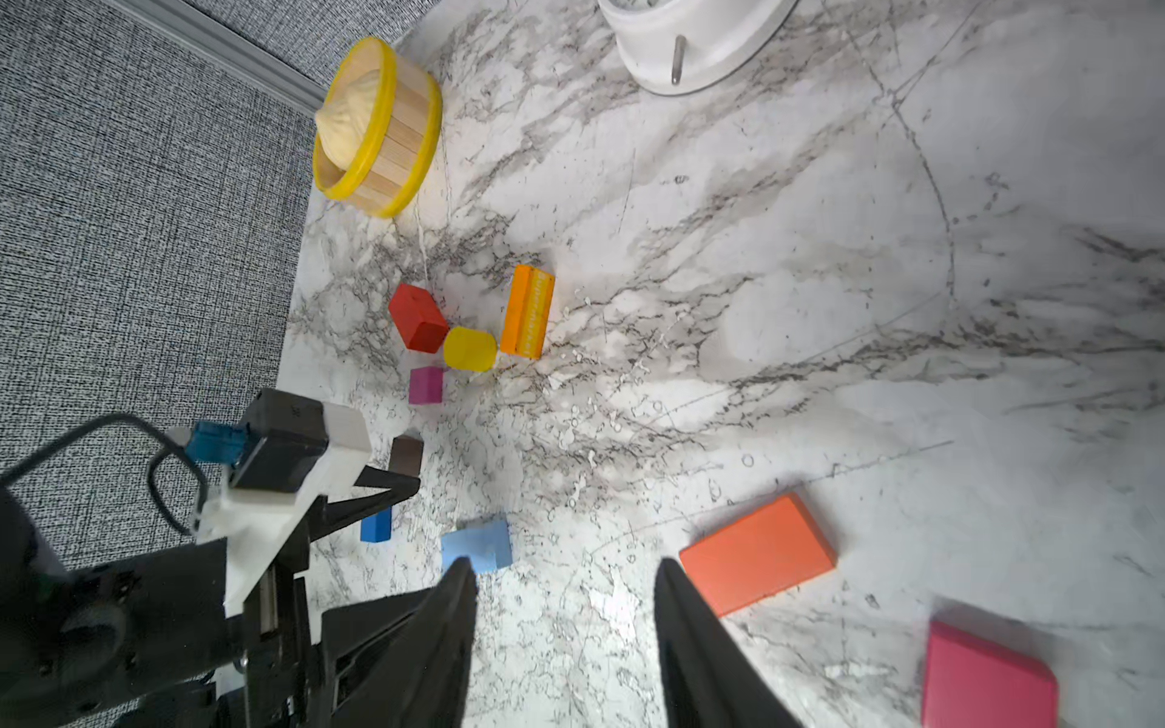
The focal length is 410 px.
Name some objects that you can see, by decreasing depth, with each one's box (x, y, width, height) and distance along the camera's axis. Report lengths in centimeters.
1. yellow wooden basket: [313, 38, 129, 179]; 40.8 cm
2. red block: [388, 283, 61, 71]; 35.5 cm
3. purple cube: [409, 366, 34, 39]; 35.5 cm
4. yellow block: [444, 327, 54, 45]; 30.2 cm
5. yellow block: [501, 265, 54, 94]; 27.9 cm
6. blue block: [441, 520, 72, 53]; 27.9 cm
7. orange block: [680, 494, 157, 122]; 17.4 cm
8. blue block: [184, 421, 63, 44]; 15.8 cm
9. pink block: [922, 621, 136, 107]; 13.5 cm

